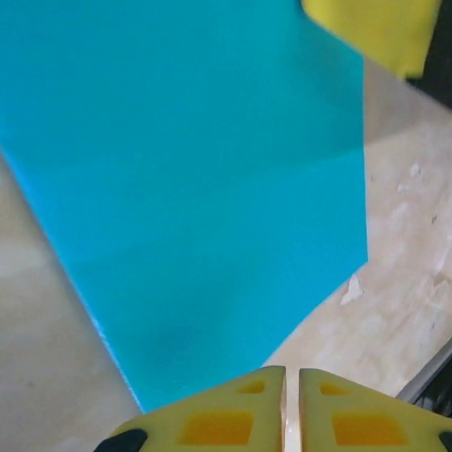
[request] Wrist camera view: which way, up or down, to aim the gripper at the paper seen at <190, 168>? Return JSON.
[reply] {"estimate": "up"}
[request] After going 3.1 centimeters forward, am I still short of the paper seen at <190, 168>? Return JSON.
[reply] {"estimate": false}
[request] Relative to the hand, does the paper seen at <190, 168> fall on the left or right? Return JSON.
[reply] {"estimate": "left"}
